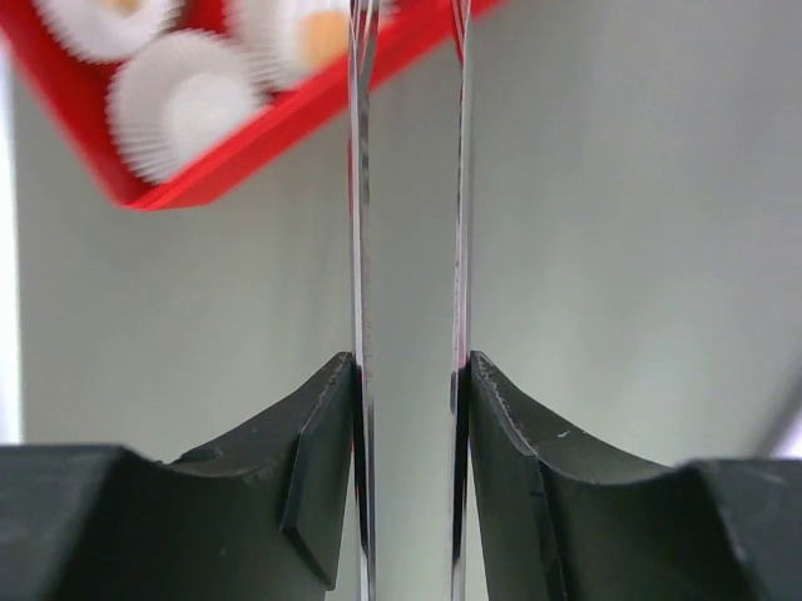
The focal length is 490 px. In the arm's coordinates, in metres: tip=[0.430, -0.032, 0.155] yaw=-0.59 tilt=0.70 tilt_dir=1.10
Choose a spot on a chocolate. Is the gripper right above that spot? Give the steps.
Chocolate: at (323, 38)
Where the gripper would land: (435, 292)
Offset right in the image ~ -0.058 m
Offset up in the image ~ 0.135 m
Image right, in the arm's axes = (cos(yaw), sin(yaw)) = (cos(-0.59), sin(-0.59)) = (0.831, -0.556)
Image up, in the arm's axes = (-sin(yaw), cos(yaw)) = (0.556, 0.831)
Move = offset right * image right + offset up * image up = -0.058 * (0.831, -0.556) + 0.135 * (0.556, 0.831) = (0.027, 0.144) m
Target = tip + move = (0.430, -0.032) + (0.027, 0.144) = (0.457, 0.112) m
Distance to move = sqrt(0.027**2 + 0.144**2) = 0.147 m
Lined up (within 0.02 m)? 0.147 >= 0.02, so no
